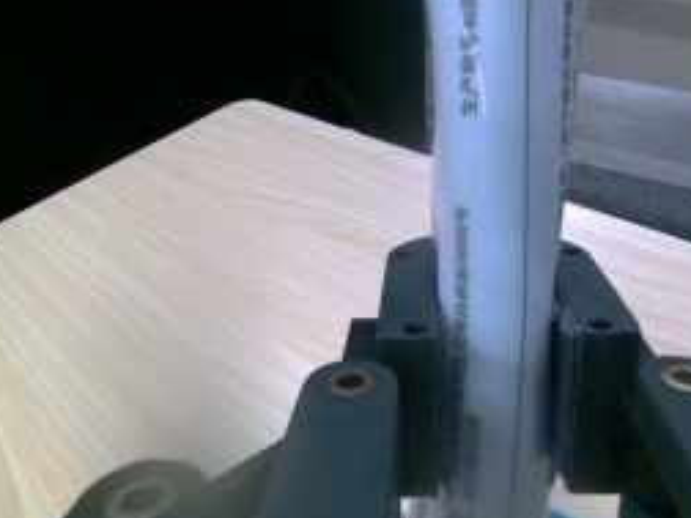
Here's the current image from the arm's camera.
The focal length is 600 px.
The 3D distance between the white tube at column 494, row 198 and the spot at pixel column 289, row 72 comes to 144.6 cm.
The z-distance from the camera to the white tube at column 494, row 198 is 7.2 cm.
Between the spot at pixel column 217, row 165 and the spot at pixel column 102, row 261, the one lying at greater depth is the spot at pixel column 217, row 165.
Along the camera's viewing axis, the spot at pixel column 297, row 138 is 55.1 cm out.
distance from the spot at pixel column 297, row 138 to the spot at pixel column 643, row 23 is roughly 112.2 cm
